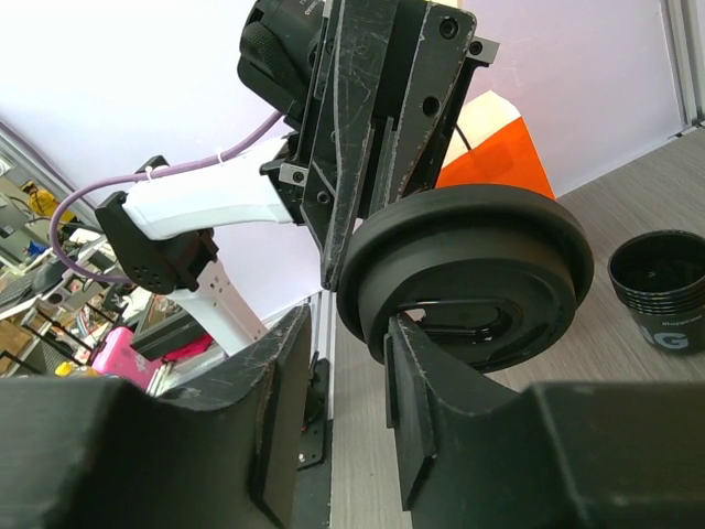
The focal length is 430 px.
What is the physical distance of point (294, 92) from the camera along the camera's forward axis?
27.5 centimetres

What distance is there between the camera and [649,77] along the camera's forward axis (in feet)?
2.297

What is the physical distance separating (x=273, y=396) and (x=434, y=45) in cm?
15.4

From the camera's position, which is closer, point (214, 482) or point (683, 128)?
point (214, 482)

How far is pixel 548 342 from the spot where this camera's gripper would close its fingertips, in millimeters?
71

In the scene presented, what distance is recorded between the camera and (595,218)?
0.672 m

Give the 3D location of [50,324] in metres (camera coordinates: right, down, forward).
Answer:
(-2.132, 0.424, 2.991)

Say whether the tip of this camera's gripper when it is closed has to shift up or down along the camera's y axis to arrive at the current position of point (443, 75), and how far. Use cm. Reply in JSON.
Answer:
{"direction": "up", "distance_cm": 9.4}

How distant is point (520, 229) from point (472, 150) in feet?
1.262

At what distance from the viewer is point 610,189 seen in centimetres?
70.1

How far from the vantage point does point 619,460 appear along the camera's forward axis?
3.0 centimetres

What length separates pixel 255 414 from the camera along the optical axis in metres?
0.062

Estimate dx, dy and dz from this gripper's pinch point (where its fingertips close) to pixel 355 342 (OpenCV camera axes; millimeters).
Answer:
(5, 124, 635)

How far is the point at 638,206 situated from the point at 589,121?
0.191 metres

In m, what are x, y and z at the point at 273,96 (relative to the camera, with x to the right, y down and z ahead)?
(-0.054, -0.112, 0.287)

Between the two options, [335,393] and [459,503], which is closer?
[459,503]

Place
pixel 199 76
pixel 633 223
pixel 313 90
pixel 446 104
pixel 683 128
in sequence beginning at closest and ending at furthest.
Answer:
pixel 446 104
pixel 313 90
pixel 633 223
pixel 199 76
pixel 683 128

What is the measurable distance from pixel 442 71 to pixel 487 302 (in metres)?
0.098

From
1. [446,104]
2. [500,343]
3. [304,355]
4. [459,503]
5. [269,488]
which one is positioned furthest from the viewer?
[446,104]

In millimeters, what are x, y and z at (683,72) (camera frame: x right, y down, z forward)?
(526, -306, 682)

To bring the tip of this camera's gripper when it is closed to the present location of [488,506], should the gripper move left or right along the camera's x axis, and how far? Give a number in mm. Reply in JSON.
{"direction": "right", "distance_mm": 16}

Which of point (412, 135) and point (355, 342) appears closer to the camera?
point (412, 135)

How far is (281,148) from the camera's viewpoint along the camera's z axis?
351mm

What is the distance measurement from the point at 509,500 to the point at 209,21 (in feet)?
2.472

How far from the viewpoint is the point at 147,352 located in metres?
1.112

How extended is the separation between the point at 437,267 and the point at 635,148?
2.743ft

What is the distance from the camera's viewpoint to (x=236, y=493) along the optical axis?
0.205 feet
